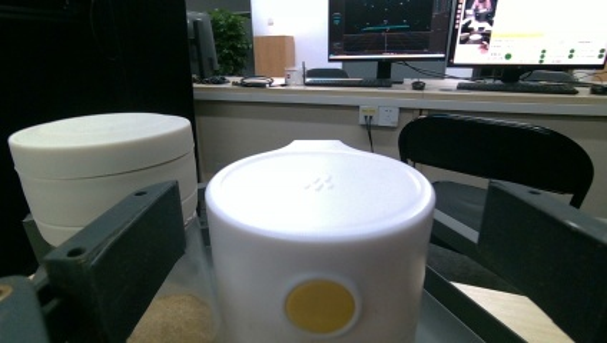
how far away is pixel (x=536, y=162) from pixel (x=458, y=100)
I need it in meters. Round it. -> 0.6 m
Quick one: depth of pixel (x=536, y=162) (meters)? Round it. -> 0.7 m
Not the pixel distance, the real one: how far is pixel (x=63, y=85) from pixel (x=537, y=116) (meters)? Round it. -> 1.9 m
Verify: pixel (x=63, y=85) has smaller depth from the camera than pixel (x=451, y=63). -> yep
What depth would a depth sensor at the camera report for pixel (x=102, y=203) (meters)? Round it. -> 0.1 m
